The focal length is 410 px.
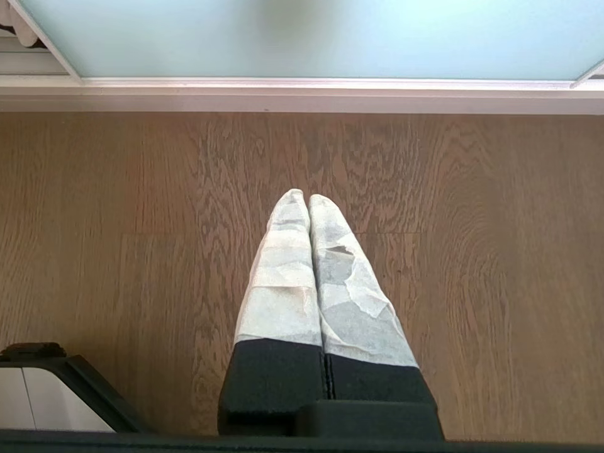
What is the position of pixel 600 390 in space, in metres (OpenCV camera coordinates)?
(0.490, 0.270, 0.700)

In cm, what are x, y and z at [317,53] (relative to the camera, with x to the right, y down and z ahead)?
(2.2, -25.7, 60.6)

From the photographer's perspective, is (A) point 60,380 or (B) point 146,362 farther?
(B) point 146,362

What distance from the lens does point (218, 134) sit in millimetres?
725

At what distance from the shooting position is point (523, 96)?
73.3 centimetres

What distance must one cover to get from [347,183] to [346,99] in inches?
5.81

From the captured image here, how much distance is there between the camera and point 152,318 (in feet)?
2.142

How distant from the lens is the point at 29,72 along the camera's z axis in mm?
640

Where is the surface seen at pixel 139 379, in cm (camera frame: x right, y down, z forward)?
(-26.4, 24.9, 63.3)

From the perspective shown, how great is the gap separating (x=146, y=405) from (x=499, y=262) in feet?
2.098

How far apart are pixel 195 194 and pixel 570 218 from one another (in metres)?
0.666

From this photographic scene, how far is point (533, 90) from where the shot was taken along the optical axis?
0.714 metres

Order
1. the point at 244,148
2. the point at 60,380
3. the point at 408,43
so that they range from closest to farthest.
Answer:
the point at 60,380, the point at 408,43, the point at 244,148

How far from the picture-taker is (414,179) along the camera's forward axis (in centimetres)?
73.8

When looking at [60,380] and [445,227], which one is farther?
[445,227]

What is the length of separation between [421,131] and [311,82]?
22.8 centimetres

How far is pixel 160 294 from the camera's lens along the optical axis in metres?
0.662

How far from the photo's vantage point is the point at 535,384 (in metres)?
0.690

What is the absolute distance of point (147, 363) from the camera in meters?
0.639

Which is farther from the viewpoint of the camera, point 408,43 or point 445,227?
point 445,227

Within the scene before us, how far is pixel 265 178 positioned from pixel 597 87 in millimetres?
586

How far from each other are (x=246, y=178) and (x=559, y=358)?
0.609 meters

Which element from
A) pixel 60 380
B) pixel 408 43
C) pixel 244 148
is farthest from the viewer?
pixel 244 148
